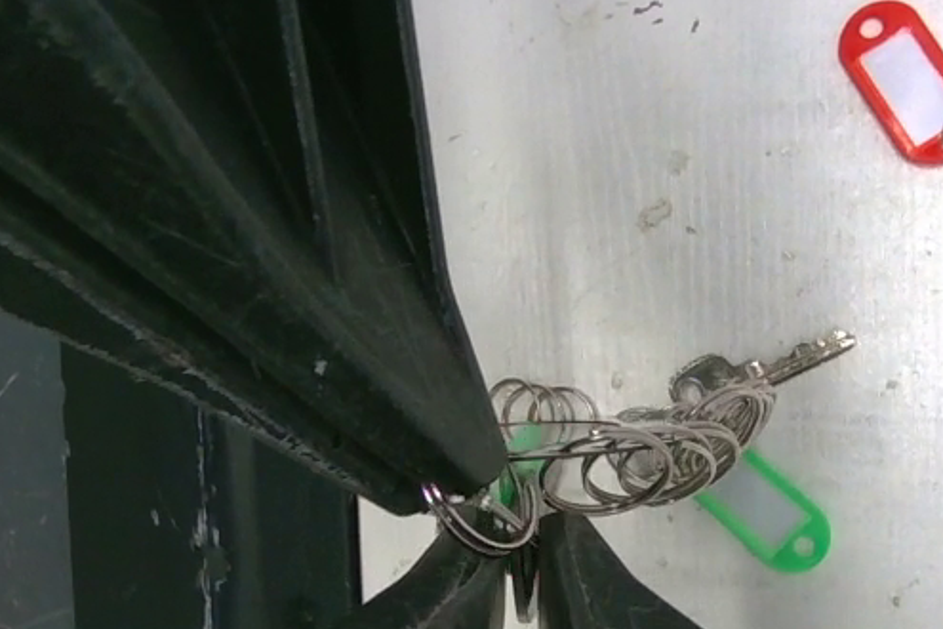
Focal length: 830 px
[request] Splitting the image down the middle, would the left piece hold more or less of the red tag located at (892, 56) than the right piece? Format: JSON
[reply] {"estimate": "less"}
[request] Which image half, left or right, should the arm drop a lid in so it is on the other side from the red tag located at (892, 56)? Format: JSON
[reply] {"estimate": "left"}
